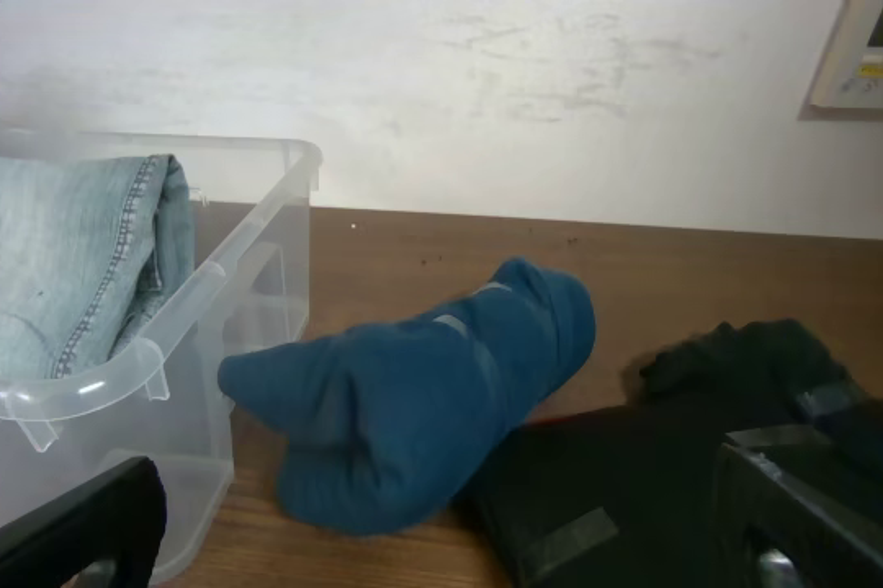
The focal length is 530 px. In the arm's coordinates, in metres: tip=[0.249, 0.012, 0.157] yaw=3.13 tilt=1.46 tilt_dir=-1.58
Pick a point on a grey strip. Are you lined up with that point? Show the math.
Grey strip: pixel (589, 530)
Spot straight below the gripper: below the image
Offset right in the image ~ 0.073 m
Offset up in the image ~ 0.071 m
Image right, in the arm's axes = (cos(yaw), sin(yaw)) = (cos(3.13), sin(3.13)) = (-1.000, 0.012)
Image up, in the arm's axes = (-sin(yaw), cos(yaw)) = (-0.012, -1.000)
Move = offset right * image right + offset up * image up = 0.073 * (-1.000, 0.012) + 0.071 * (-0.012, -1.000) = (-0.074, -0.070) m
Target = tip + move = (0.249, 0.012) + (-0.074, -0.070) = (0.175, -0.058) m
Distance to move = sqrt((-0.074)**2 + (-0.070)**2) = 0.102 m
Lined up (within 0.02 m)? 0.102 >= 0.02, so no
